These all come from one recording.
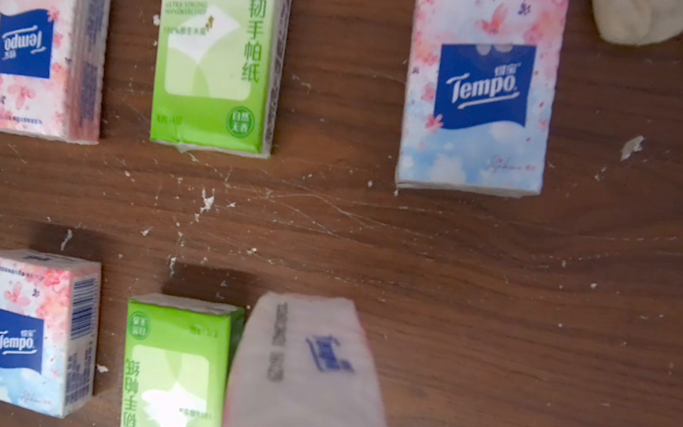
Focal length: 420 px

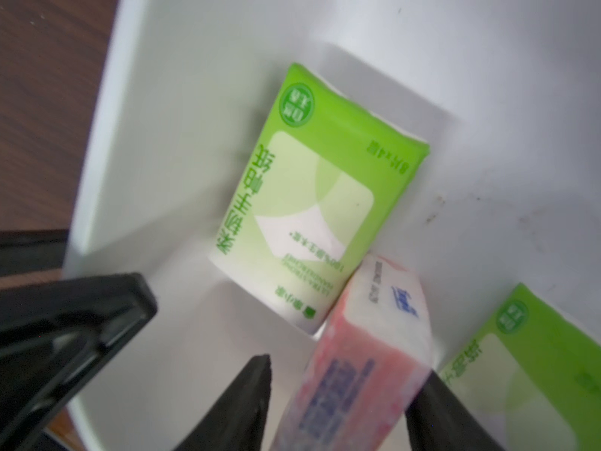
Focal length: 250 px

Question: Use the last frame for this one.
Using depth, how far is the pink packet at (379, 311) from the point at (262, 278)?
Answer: Approx. 1.8 inches.

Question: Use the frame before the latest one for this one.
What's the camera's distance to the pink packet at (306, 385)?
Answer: Approx. 2.8 inches.

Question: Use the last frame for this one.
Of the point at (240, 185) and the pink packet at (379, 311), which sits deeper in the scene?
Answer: The point at (240, 185).

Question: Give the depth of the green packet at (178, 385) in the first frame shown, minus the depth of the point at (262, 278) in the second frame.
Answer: 3.1 inches.

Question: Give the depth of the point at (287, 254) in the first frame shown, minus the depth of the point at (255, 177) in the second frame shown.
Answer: 4.3 inches.

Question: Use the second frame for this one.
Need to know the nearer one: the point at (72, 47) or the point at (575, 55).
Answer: The point at (575, 55).

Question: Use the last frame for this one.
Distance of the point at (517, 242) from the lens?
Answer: Approx. 3.7 inches.

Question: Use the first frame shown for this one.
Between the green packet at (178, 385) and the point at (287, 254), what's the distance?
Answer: Approx. 3.0 inches.

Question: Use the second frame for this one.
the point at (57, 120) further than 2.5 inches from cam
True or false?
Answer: True.

